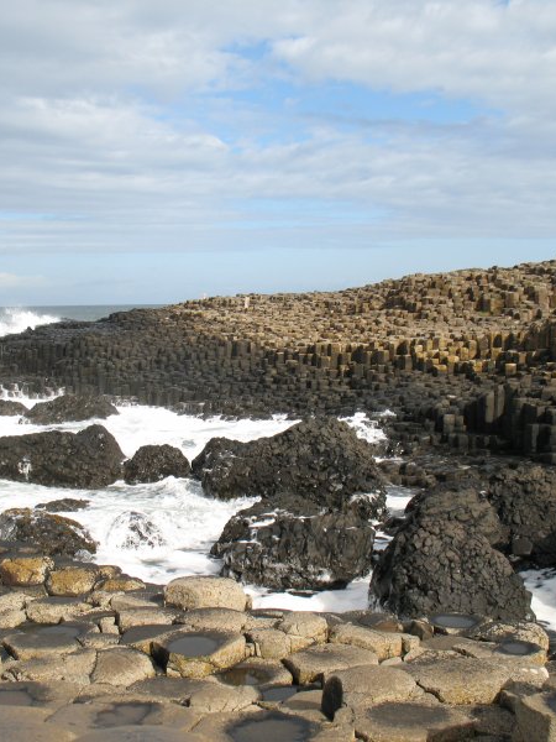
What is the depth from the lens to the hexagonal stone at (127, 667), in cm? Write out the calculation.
Edge pixels: (94, 664), (156, 671)
Physical span parallel to the image plane ≈ 34.8 cm
Apparent span = √((156 − 94)² + (671 − 664)²) = 62 px
Focal length ≈ 940 px
Depth = focal length × physical span ÷ apparent span = 940 × 34.8 ÷ 62 = 527.6 cm
